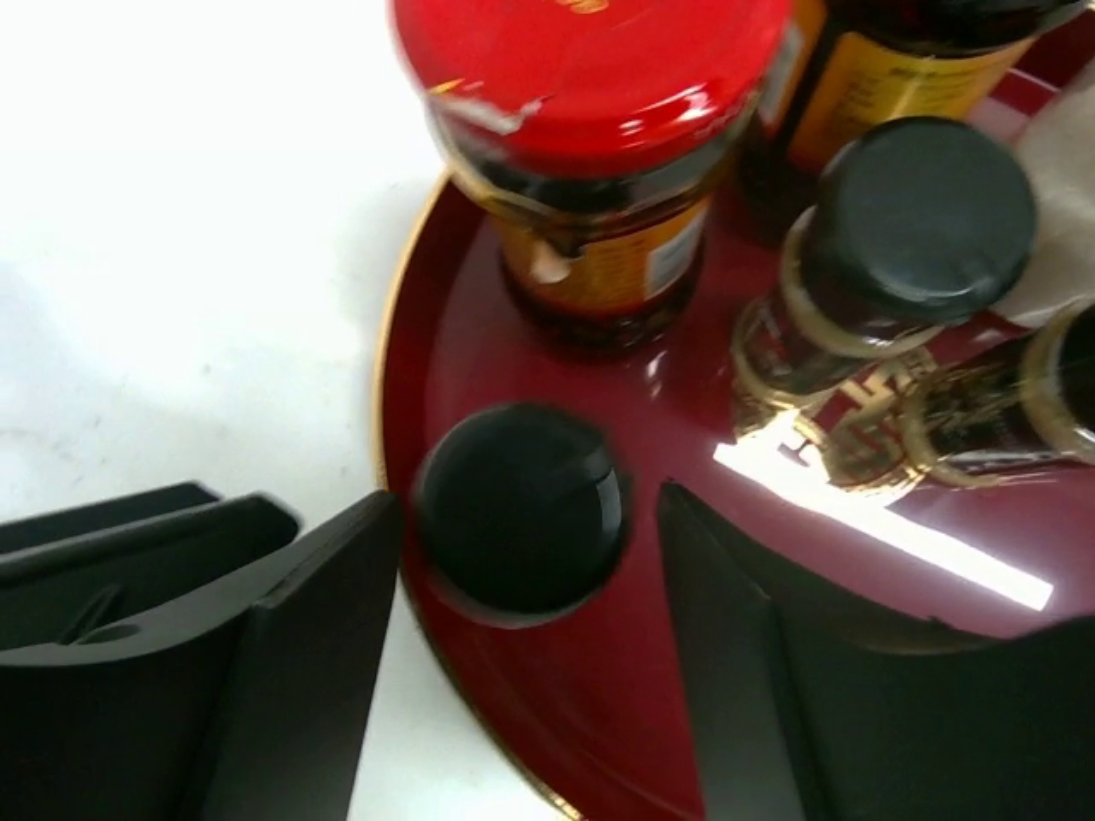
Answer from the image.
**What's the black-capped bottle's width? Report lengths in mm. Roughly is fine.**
39 millimetres.

